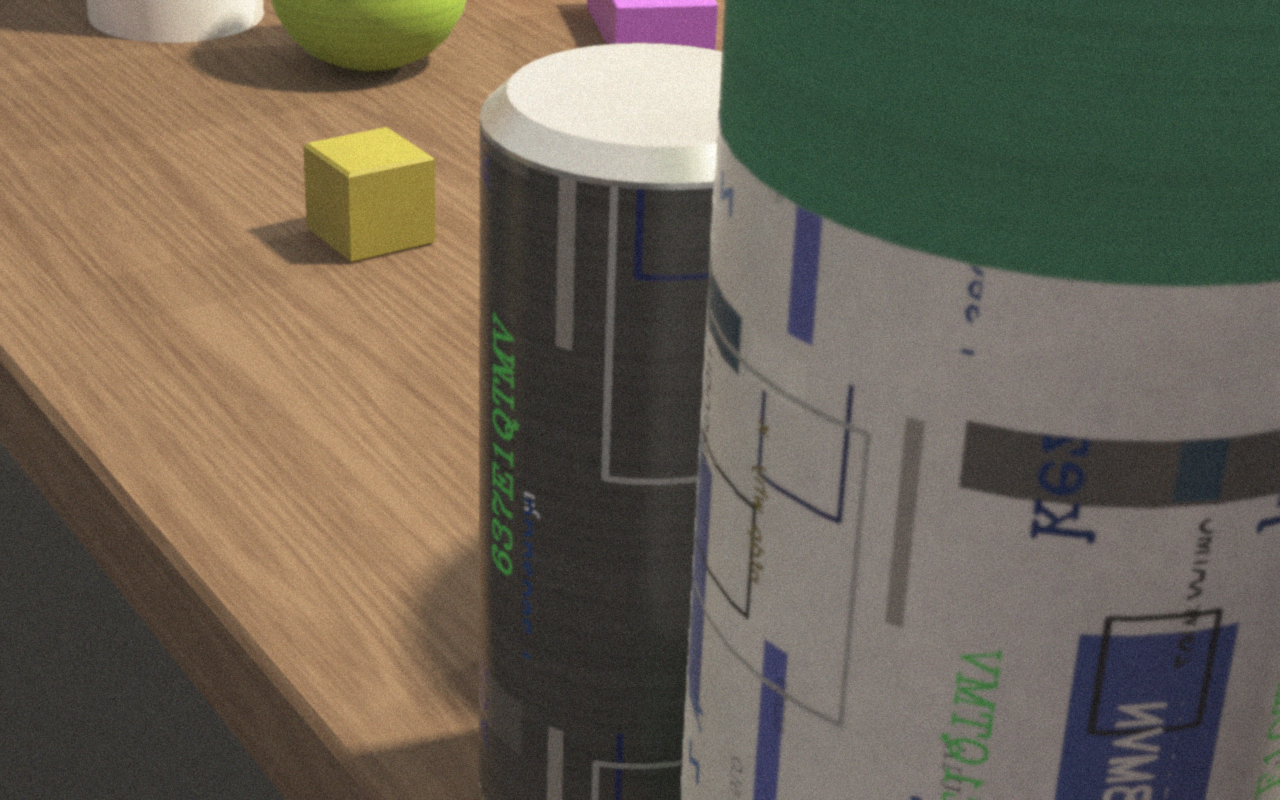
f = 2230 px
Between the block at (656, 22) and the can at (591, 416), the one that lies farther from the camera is the block.
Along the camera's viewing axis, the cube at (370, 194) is 594 millimetres out.
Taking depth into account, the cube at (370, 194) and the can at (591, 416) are 271 millimetres apart.
